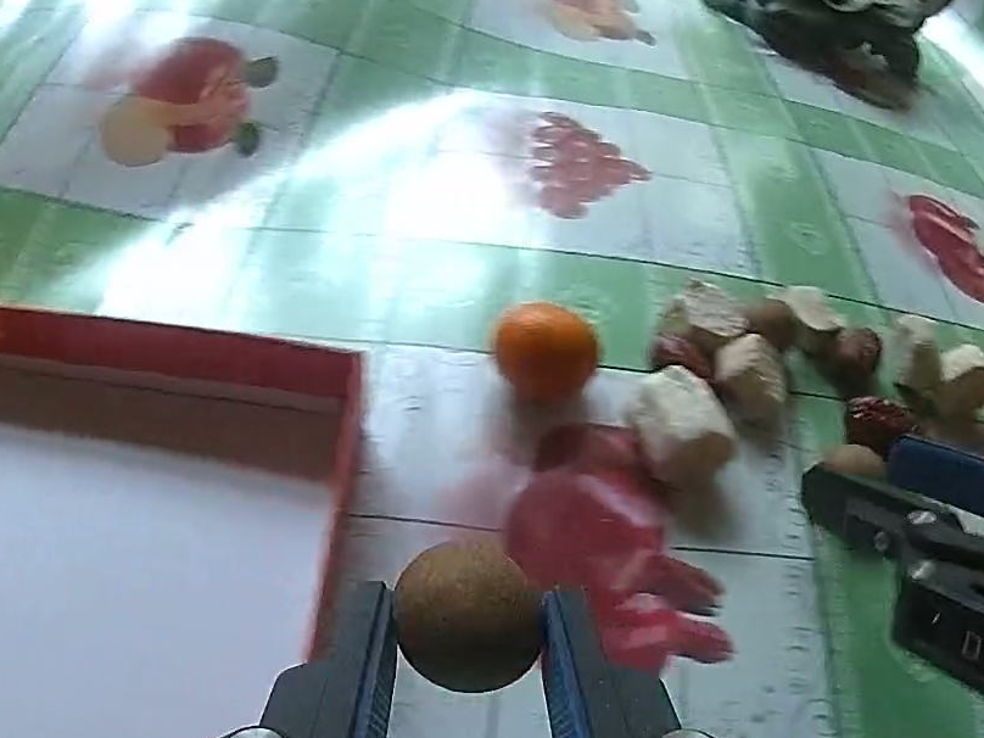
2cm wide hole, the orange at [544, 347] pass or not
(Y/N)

N

